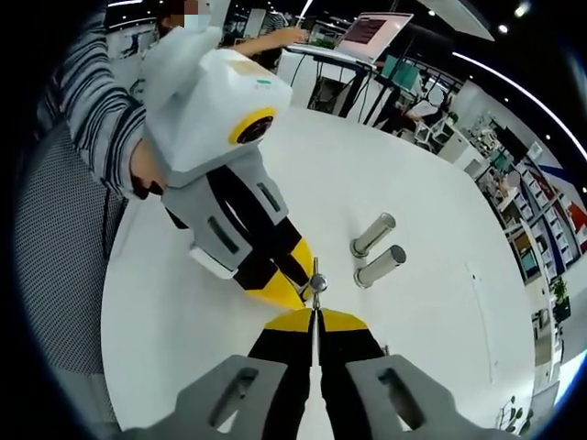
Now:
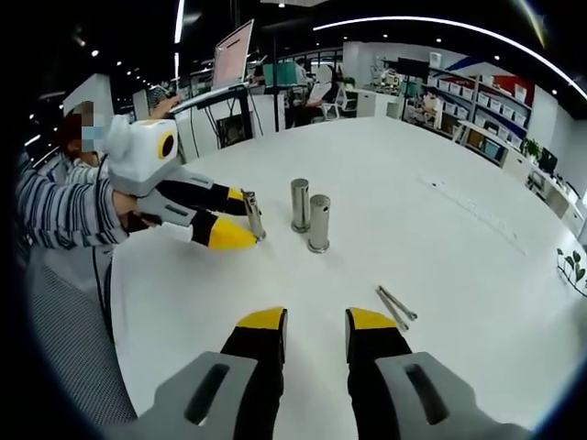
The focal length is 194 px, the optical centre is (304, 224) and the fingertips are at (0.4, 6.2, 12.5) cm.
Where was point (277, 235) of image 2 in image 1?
[331, 243]
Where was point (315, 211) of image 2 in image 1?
[389, 261]
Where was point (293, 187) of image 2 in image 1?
[379, 220]
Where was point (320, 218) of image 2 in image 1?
[386, 267]
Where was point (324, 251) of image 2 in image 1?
[364, 288]
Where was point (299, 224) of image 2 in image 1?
[359, 248]
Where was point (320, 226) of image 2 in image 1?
[379, 271]
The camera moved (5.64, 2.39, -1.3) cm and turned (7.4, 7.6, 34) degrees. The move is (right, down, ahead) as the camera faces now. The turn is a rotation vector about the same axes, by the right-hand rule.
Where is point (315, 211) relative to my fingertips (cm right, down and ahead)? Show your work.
Same point in image 1: (389, 261)
Lens distortion: too large to triangulate
Depth ≈ 18.6 cm
Right of the camera = (x - centre x) × depth / focal length = (315 - 304) × 18.6 / 194 = 1.1 cm
Down from the camera = (y - centre y) × depth / focal length = (211 - 224) × 18.6 / 194 = -1.2 cm
From the fingertips = (right, down, depth) - fingertips = (1.1, -1.2, 18.6) - (0.4, 6.2, 12.5) = (0.7, -7.4, 6.1) cm
Between the fingers? no
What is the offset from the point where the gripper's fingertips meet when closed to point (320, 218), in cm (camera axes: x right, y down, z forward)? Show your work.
Same point in image 1: (386, 267)
Lens distortion: too large to triangulate
Depth ≈ 18.9 cm
Right of the camera = (x - centre x) × depth / focal length = (320 - 304) × 18.9 / 194 = 1.6 cm
Down from the camera = (y - centre y) × depth / focal length = (218 - 224) × 18.9 / 194 = -0.6 cm
From the fingertips = (right, down, depth) - fingertips = (1.6, -0.6, 18.9) - (0.4, 6.2, 12.5) = (1.2, -6.8, 6.4) cm
Between the fingers? no
